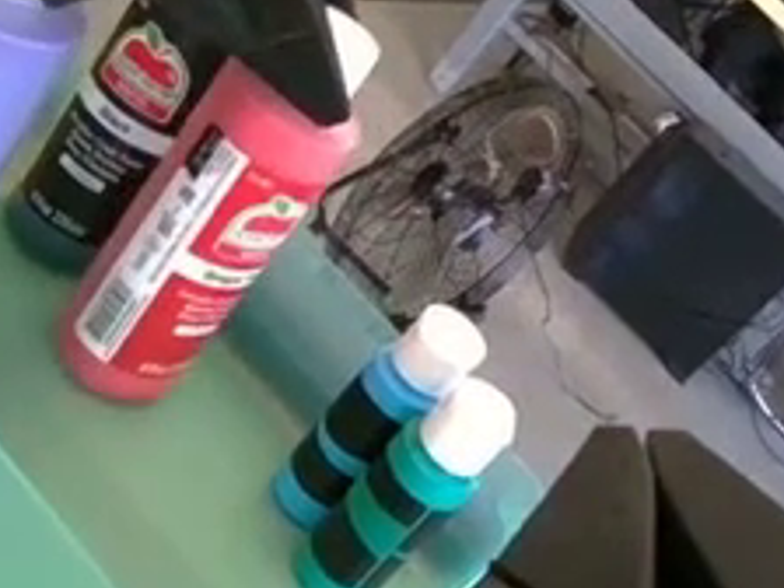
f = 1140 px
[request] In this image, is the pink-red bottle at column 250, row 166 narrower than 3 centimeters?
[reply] nope
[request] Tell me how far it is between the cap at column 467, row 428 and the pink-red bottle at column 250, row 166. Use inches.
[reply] 4.4 inches
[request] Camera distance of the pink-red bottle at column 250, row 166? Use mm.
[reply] 364 millimeters
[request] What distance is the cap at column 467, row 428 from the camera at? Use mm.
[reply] 380 millimeters
